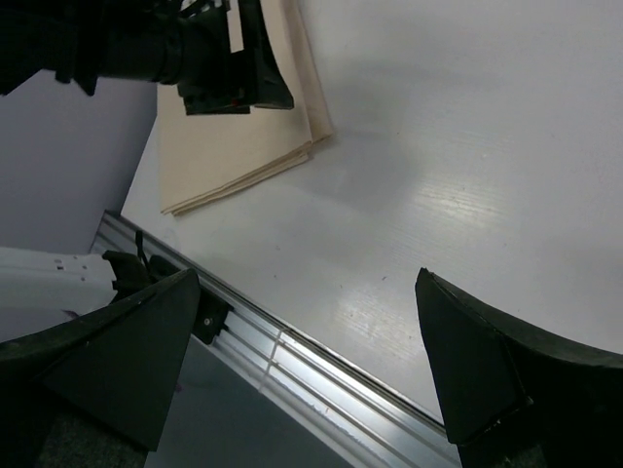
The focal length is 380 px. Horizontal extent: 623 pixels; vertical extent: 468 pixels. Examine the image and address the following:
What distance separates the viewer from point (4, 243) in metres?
0.66

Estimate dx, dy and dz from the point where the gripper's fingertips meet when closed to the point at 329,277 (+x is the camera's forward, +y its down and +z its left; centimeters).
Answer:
(34.6, 4.0, -1.8)

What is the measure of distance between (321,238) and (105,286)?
27.7 centimetres

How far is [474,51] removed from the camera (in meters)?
0.44

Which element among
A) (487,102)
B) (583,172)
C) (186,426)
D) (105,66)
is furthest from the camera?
(186,426)

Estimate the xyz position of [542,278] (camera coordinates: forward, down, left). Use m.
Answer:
(0.373, 0.046, -0.220)

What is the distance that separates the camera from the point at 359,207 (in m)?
0.49

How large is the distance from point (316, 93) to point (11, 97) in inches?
19.11

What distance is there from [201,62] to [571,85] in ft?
1.20

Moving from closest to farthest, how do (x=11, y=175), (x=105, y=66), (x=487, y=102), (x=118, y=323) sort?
(x=118, y=323) → (x=105, y=66) → (x=487, y=102) → (x=11, y=175)

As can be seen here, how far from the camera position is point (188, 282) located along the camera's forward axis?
14.1 centimetres

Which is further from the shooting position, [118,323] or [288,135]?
[288,135]

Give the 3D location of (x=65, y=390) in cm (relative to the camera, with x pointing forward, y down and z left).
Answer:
(7.4, 3.1, 5.0)

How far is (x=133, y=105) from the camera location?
0.75 meters

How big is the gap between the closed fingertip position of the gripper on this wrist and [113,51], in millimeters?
247

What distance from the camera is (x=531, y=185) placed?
1.285 ft

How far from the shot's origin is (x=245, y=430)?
525 millimetres

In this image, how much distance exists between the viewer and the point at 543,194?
0.38 m

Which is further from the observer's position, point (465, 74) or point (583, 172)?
point (465, 74)

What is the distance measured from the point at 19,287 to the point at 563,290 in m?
0.55

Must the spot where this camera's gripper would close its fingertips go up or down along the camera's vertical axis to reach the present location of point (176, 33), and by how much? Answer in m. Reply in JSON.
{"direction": "up", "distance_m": 0.180}

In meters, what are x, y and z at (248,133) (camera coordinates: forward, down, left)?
(0.569, -0.147, 0.105)

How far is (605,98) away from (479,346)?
0.40m

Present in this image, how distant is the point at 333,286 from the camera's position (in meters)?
0.49

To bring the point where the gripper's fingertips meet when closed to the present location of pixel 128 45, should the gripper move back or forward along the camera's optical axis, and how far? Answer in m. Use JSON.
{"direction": "forward", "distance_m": 0.135}

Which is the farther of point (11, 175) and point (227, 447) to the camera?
point (11, 175)

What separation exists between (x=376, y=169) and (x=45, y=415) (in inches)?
17.63
